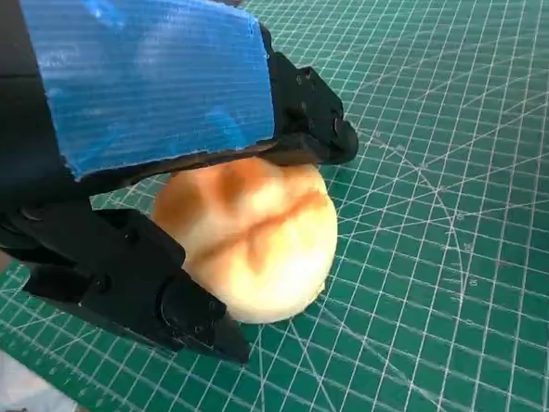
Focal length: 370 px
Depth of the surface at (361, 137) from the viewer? The estimated depth of the surface at (361, 137) from the camera is 19.2 centimeters.
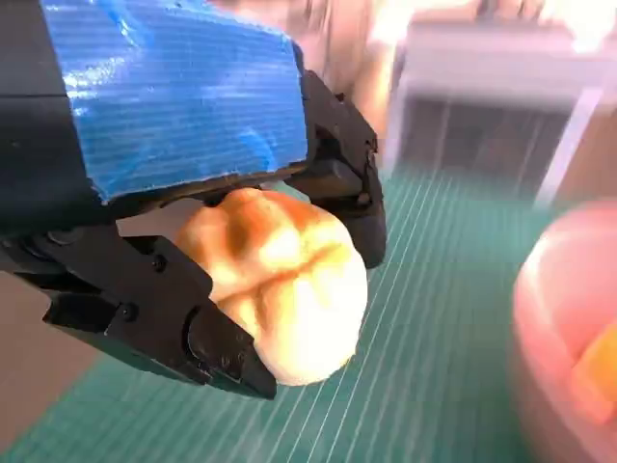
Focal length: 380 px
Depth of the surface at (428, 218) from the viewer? The estimated depth of the surface at (428, 218) from the camera is 40.3 centimeters.
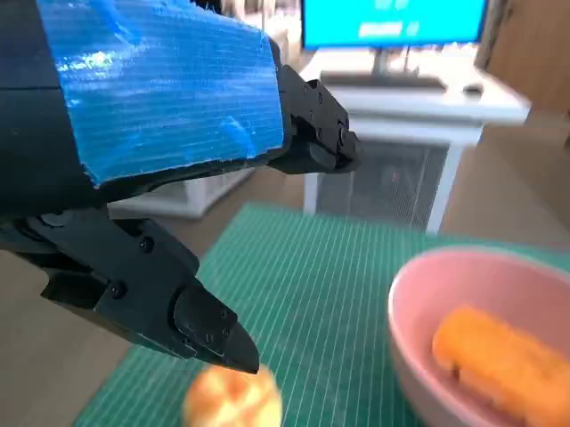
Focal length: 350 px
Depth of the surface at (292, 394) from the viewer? The estimated depth of the surface at (292, 394) from the camera is 30.5 centimeters.
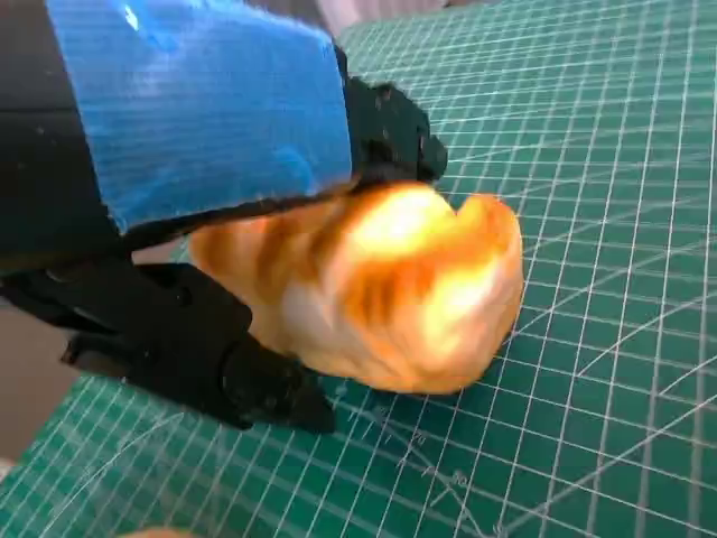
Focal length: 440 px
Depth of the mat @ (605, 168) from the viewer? The estimated depth of the mat @ (605, 168) from the camera is 16.0 centimeters.
